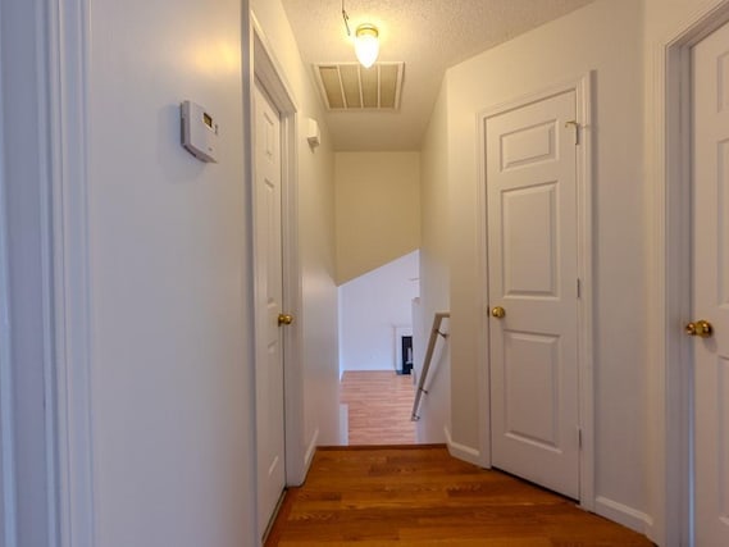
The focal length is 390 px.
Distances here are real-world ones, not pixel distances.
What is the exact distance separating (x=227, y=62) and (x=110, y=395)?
988mm

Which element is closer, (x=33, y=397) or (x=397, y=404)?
(x=33, y=397)

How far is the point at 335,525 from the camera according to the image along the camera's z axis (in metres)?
1.76

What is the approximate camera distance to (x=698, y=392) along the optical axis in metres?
1.44

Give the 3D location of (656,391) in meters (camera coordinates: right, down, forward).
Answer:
(1.20, 0.48, 1.55)

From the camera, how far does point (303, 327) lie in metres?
2.21

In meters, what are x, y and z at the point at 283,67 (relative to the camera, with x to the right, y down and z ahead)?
(-0.38, -0.98, 1.86)

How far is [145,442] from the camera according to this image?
754 millimetres

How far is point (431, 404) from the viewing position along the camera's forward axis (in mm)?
3398

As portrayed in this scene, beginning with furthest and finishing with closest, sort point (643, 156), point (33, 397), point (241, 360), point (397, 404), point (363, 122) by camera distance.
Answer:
point (397, 404)
point (363, 122)
point (643, 156)
point (241, 360)
point (33, 397)

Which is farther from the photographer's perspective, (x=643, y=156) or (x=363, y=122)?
(x=363, y=122)

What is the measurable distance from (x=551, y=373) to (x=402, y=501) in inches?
38.8

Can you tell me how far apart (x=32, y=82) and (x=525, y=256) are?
2001 millimetres

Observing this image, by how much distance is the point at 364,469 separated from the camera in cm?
226

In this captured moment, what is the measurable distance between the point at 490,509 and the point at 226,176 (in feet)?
6.12

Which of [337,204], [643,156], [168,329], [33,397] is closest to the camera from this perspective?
[33,397]

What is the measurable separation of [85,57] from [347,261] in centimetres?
346

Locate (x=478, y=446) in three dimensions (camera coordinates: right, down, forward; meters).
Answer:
(0.67, 1.02, 2.26)

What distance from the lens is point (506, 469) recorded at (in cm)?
214

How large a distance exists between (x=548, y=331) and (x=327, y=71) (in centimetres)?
202

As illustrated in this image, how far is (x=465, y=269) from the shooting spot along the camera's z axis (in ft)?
7.64

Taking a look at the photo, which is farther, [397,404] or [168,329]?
[397,404]

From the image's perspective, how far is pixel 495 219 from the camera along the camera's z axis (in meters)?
2.16
